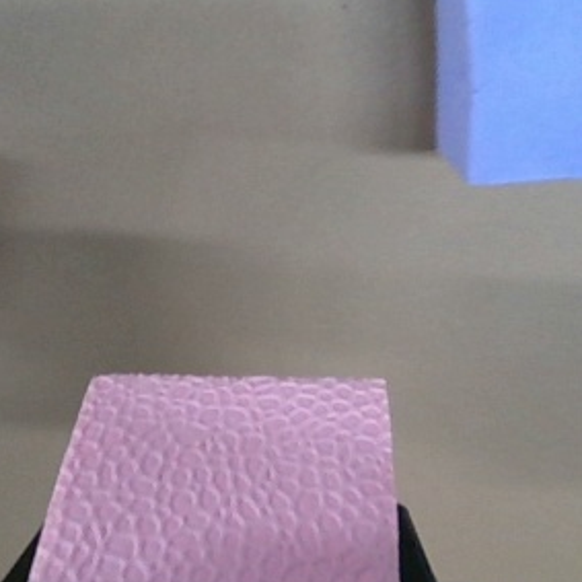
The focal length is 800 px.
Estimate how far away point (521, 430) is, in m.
0.31
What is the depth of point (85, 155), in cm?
28.3
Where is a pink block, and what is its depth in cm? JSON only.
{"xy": [221, 521], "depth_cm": 12.7}
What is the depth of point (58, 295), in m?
0.30
